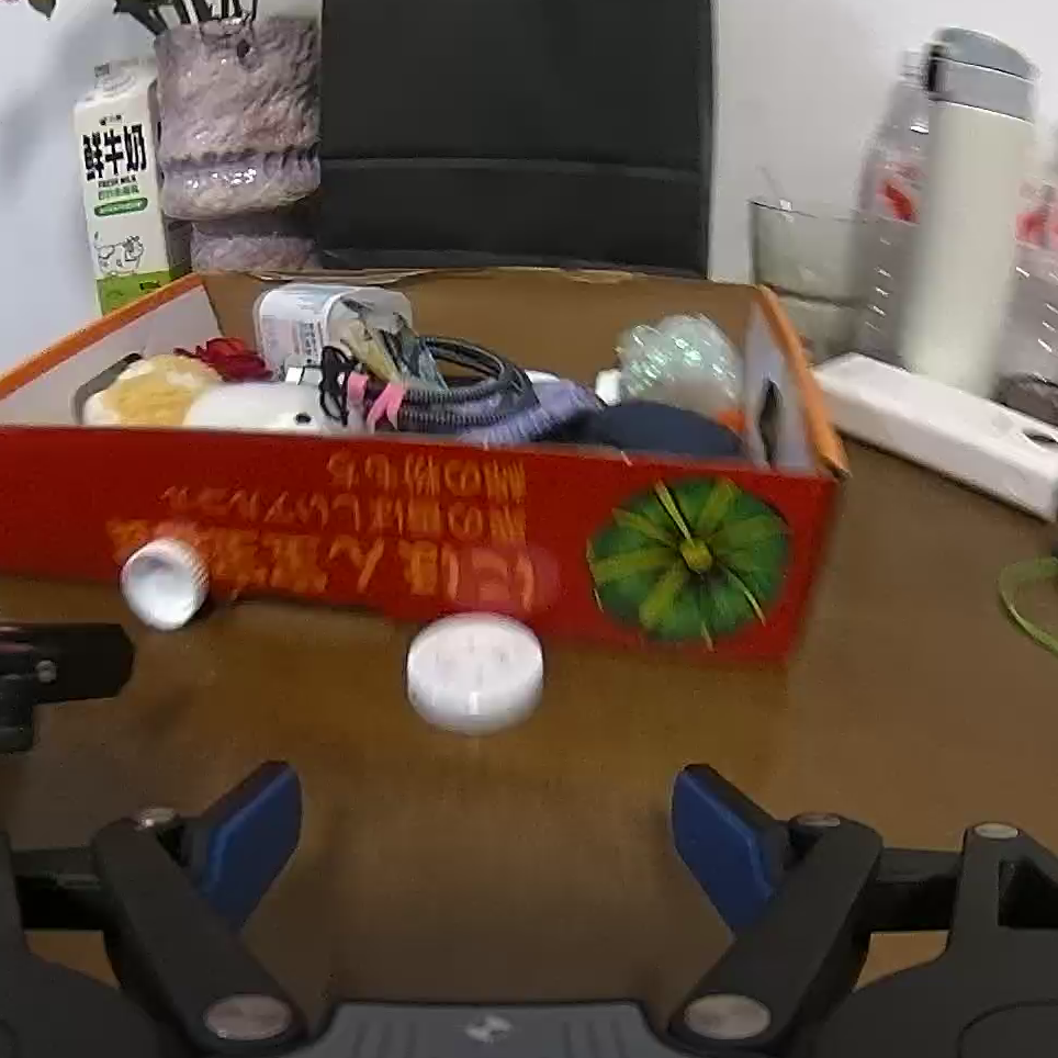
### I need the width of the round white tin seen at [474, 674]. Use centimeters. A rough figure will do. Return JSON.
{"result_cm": 4}

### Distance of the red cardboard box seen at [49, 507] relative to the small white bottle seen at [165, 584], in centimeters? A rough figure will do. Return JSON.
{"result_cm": 6}

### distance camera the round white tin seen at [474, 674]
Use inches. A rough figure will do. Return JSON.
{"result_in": 9}

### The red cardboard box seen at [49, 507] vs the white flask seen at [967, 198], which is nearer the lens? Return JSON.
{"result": "red cardboard box"}

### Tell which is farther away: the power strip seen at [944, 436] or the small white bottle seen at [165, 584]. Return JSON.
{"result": "power strip"}

